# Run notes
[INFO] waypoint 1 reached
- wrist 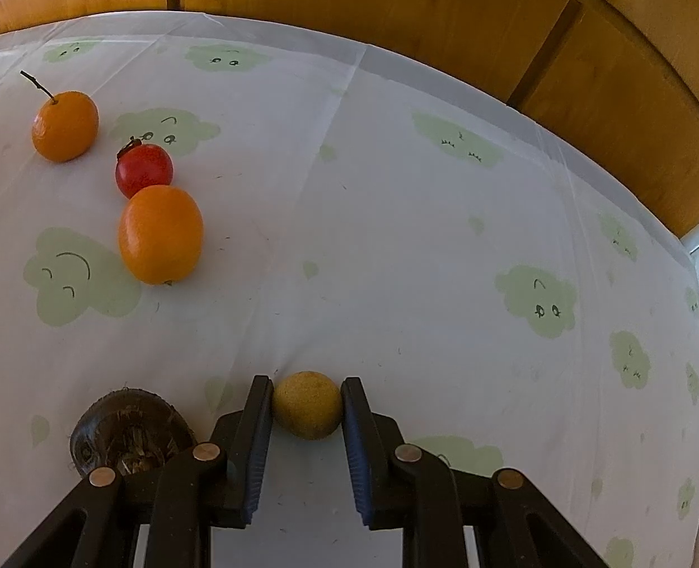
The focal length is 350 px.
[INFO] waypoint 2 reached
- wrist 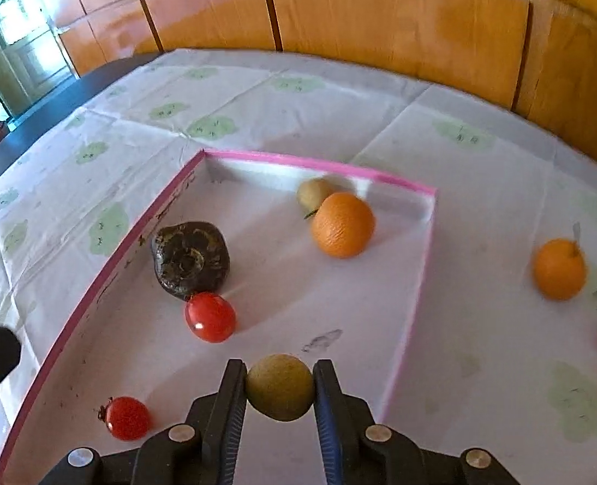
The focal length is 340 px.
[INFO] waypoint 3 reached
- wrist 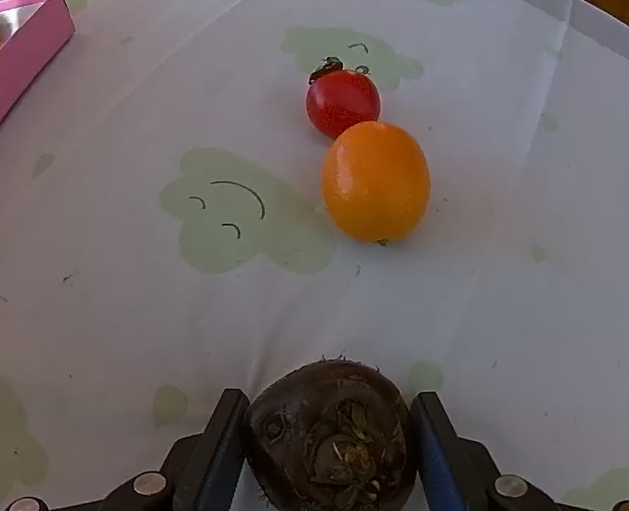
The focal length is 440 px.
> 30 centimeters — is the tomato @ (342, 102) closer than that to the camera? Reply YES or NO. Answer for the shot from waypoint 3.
YES
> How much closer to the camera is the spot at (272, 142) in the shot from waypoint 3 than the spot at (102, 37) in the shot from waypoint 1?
2.9 centimeters
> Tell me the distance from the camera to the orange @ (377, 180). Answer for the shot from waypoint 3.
12.4 centimeters
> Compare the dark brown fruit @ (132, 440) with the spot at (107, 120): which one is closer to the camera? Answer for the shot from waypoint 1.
the dark brown fruit @ (132, 440)
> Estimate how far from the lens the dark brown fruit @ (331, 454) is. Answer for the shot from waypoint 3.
9.1 centimeters
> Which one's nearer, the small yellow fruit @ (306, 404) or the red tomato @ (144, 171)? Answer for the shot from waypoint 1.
the small yellow fruit
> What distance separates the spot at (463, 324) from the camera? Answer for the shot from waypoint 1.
15.3 centimeters
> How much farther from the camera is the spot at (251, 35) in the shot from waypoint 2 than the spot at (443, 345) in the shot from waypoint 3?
37.7 centimeters
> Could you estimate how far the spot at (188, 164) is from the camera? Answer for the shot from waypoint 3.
15.7 centimeters
